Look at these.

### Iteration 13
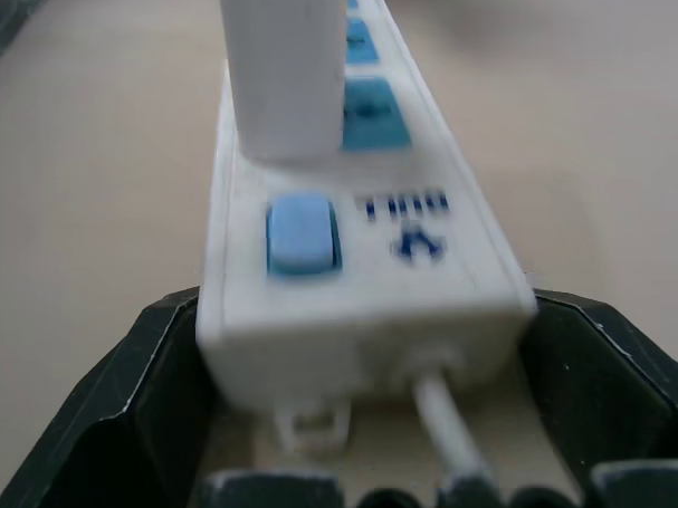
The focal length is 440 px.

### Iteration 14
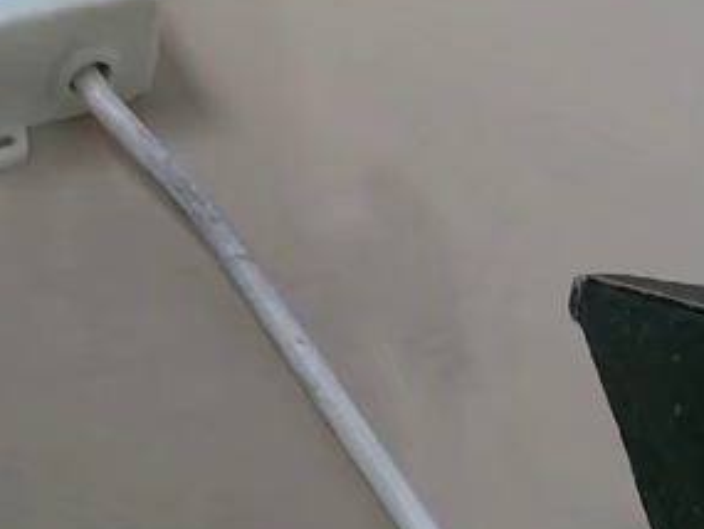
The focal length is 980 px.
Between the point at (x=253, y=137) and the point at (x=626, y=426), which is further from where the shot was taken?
point at (x=253, y=137)
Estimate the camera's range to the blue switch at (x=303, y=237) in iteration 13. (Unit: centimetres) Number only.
7.7
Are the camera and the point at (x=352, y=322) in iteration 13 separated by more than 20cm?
no
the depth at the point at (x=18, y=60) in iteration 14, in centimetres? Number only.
19.7
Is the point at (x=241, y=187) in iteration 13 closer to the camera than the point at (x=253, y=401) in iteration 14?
yes
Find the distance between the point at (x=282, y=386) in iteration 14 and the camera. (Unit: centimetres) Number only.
20.2
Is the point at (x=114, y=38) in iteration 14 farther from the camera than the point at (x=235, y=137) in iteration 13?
yes
